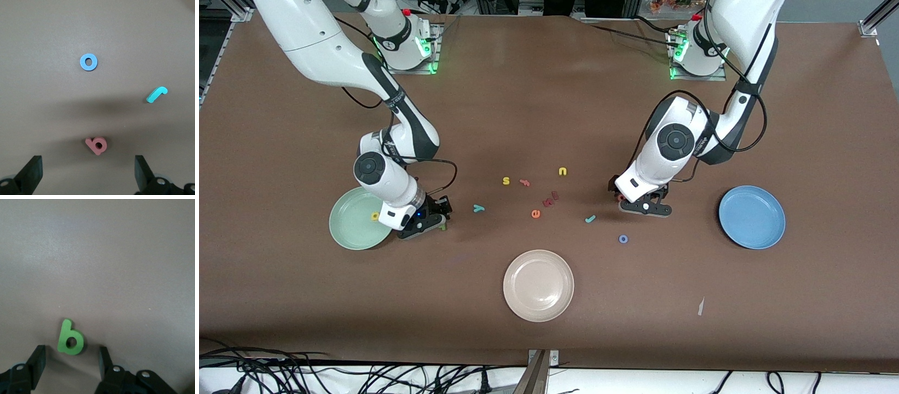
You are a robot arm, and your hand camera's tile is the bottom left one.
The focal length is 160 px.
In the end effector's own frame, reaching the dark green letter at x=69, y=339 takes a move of 0.2 cm left, 1.8 cm up and 0.4 cm back.
